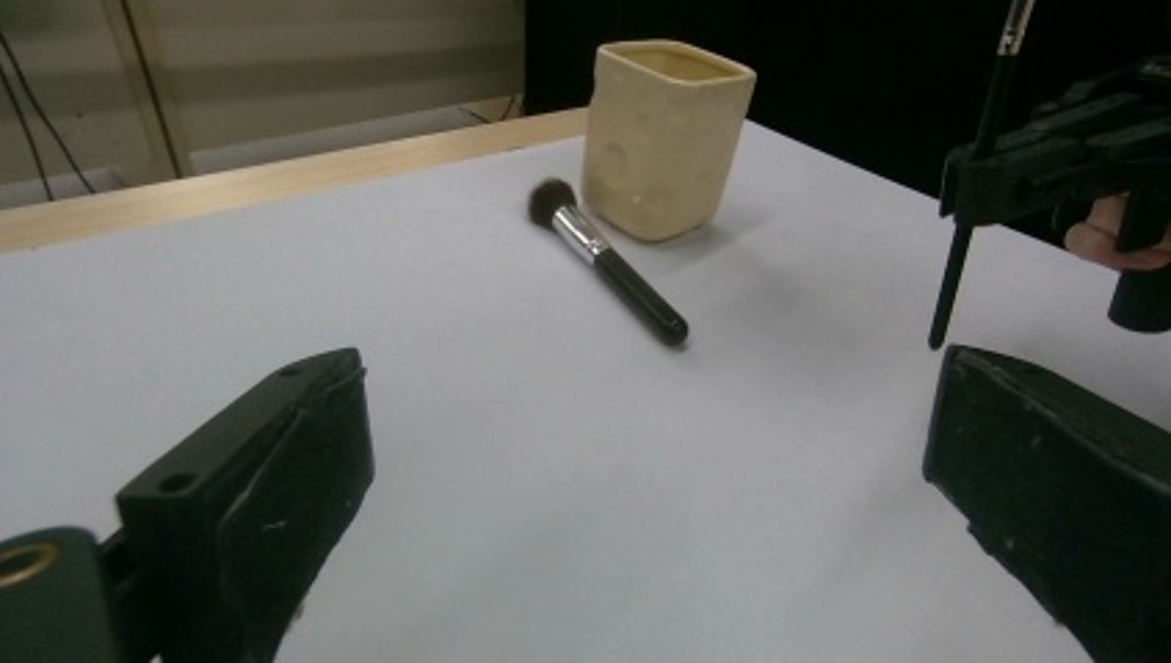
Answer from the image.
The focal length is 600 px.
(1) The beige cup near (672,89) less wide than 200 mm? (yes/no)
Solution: Yes.
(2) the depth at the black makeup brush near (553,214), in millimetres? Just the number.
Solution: 395
